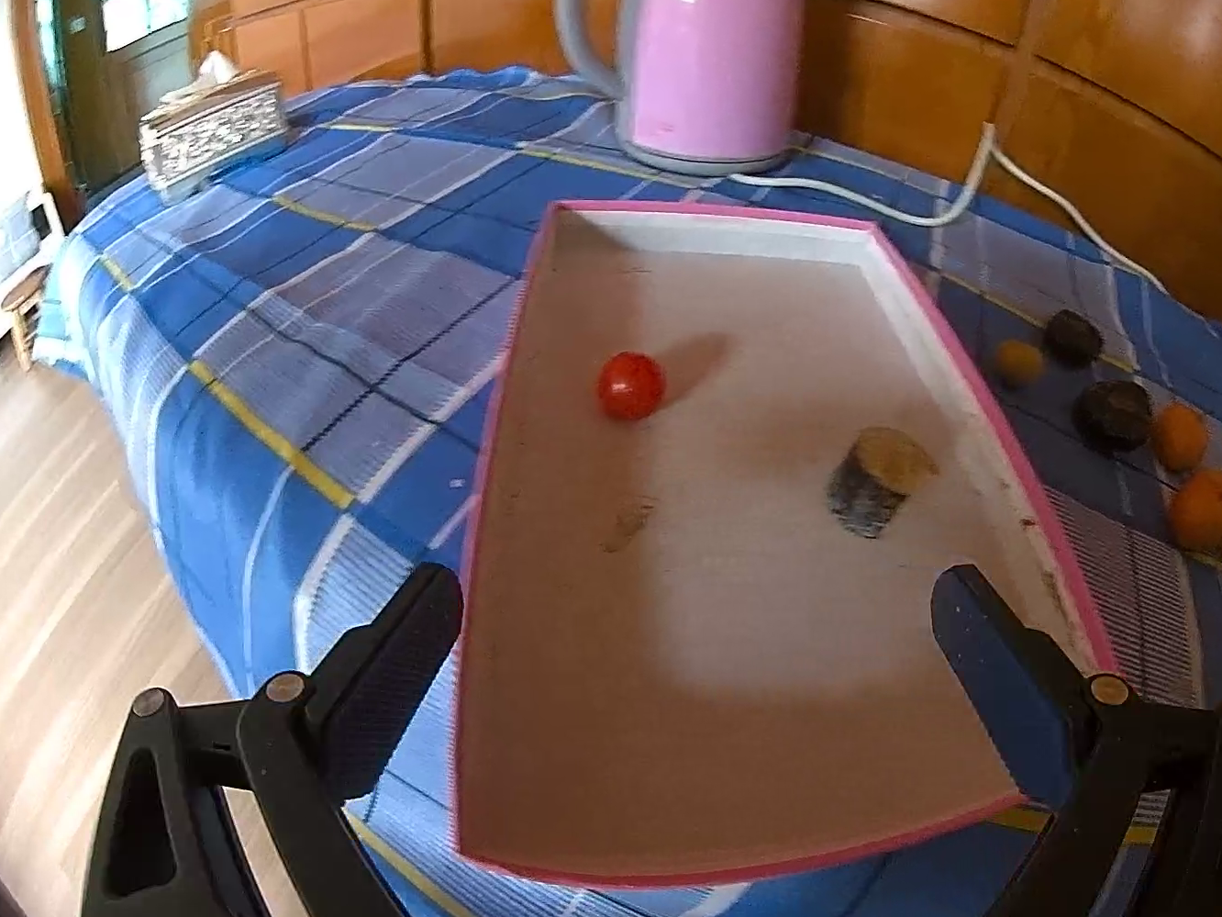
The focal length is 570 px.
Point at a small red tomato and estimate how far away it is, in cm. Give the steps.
Location: (631, 379)
Endpoints: (596, 385), (664, 385)
Size in the image = 664 - 596 = 68 px
Actual size ~ 2.6 cm
Depth = focal length * actual size / size in the image = 570 * 2.6 / 68 = 21.8 cm
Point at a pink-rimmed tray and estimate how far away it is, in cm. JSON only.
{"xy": [707, 682], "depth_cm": 14.9}
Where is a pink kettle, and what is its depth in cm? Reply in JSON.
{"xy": [702, 85], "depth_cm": 36.6}
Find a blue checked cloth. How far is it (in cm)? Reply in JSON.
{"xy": [289, 342], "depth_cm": 23.4}
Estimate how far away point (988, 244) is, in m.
0.404
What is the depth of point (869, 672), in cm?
15.4
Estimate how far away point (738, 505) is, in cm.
19.6
